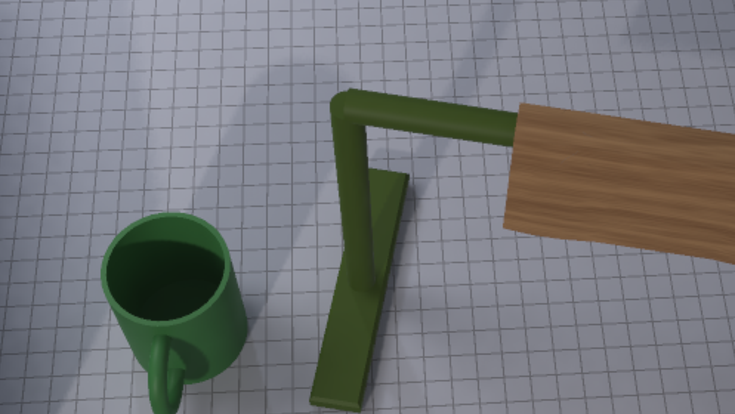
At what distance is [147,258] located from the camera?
0.74 m

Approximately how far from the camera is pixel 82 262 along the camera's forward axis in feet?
2.60

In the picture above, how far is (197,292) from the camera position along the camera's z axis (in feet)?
2.54

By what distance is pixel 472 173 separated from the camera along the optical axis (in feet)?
2.67

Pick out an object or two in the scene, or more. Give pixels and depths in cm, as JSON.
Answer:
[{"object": "mug", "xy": [173, 286], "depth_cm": 77.7}]

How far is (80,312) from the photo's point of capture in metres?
0.78
